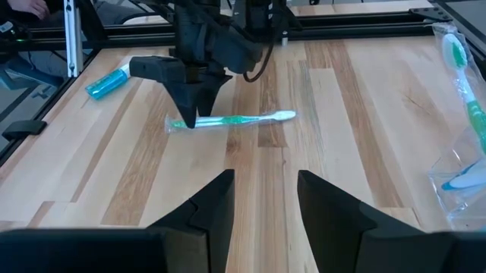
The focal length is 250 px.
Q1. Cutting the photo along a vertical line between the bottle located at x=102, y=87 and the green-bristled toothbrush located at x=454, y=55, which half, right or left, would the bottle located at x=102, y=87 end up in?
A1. left

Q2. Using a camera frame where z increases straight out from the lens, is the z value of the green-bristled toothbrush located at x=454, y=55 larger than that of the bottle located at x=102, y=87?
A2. no

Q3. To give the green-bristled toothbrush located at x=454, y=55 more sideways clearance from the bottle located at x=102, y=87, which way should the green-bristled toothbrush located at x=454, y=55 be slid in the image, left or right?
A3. right

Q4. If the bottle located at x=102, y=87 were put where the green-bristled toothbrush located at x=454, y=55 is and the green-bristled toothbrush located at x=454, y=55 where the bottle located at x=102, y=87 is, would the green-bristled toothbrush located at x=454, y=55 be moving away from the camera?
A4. yes

